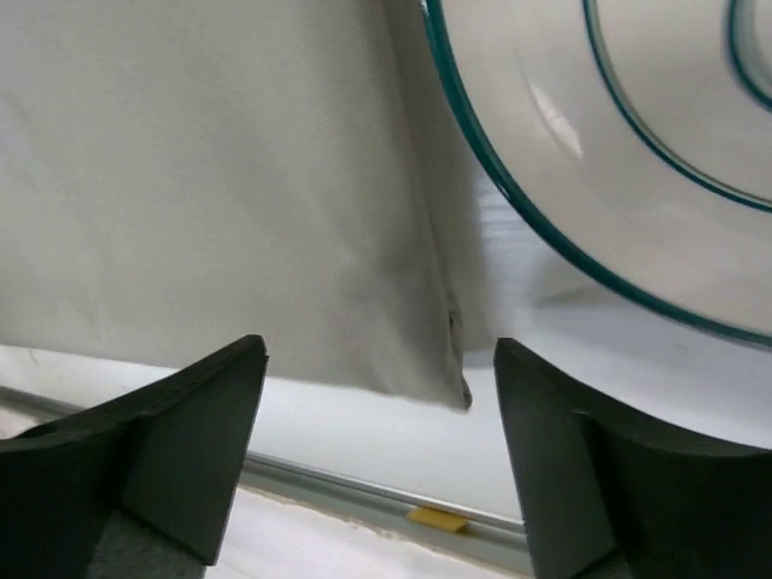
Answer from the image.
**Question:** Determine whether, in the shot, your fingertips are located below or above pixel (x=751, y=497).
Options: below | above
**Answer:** above

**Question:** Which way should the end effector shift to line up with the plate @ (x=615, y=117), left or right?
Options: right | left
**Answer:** right

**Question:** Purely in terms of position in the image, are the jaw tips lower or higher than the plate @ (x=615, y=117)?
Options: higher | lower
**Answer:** lower

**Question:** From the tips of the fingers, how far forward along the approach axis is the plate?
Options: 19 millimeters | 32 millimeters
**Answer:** 19 millimeters

